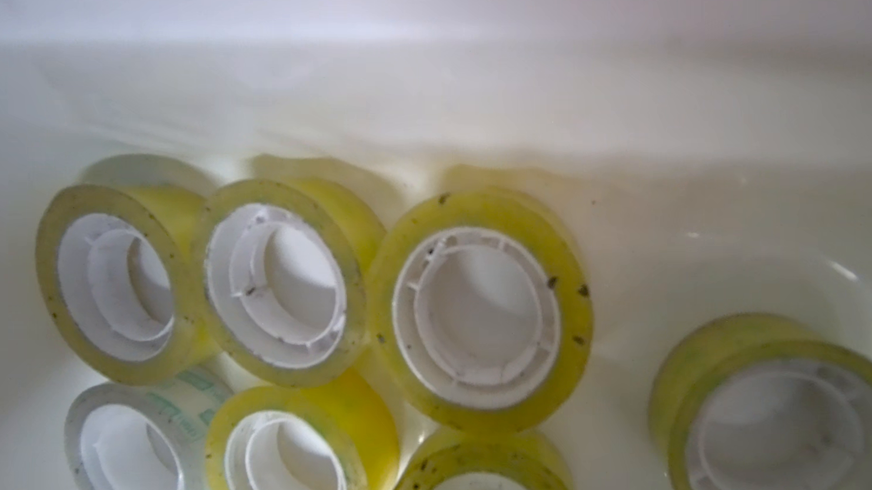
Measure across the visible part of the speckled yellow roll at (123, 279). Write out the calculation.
Physical size ≈ 4.8 cm
Edge pixels: (114, 187), (135, 384)
Size in pixels = √((135 - 114)² + (384 - 187)²) = 198 px
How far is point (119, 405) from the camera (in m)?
0.111
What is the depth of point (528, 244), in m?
0.077
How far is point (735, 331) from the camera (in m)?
0.082
